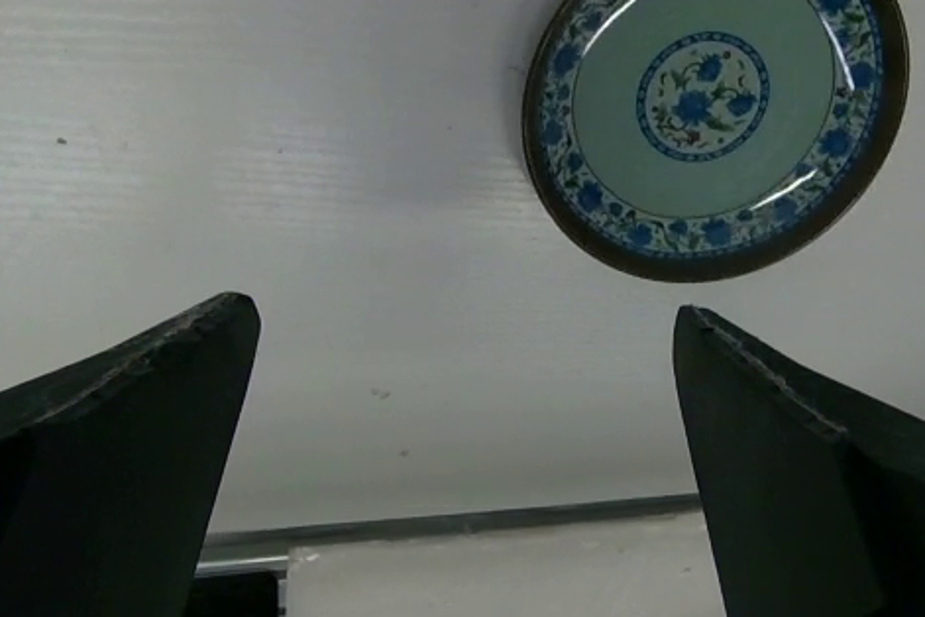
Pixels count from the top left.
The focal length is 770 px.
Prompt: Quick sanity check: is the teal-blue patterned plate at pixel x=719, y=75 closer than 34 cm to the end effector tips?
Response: yes

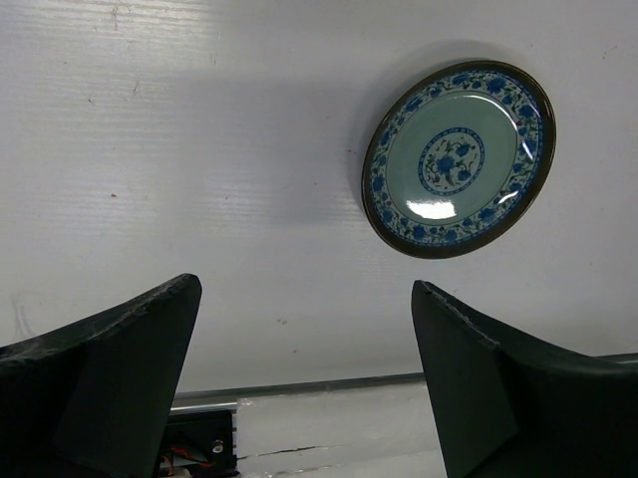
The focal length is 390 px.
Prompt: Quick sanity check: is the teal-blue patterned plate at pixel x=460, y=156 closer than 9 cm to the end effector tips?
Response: no

